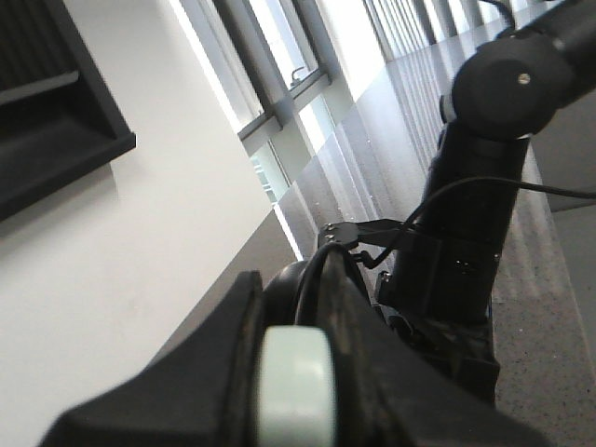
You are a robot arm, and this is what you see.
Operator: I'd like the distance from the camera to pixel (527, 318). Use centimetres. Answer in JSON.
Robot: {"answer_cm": 49.7}
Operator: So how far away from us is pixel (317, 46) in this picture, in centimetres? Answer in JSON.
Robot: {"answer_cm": 273.2}
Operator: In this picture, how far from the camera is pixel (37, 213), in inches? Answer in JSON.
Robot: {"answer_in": 24.2}
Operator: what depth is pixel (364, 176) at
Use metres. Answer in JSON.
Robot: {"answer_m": 1.126}
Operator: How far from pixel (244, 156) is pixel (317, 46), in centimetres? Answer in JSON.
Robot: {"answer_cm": 183.6}
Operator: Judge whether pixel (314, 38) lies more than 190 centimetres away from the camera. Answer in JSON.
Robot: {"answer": true}
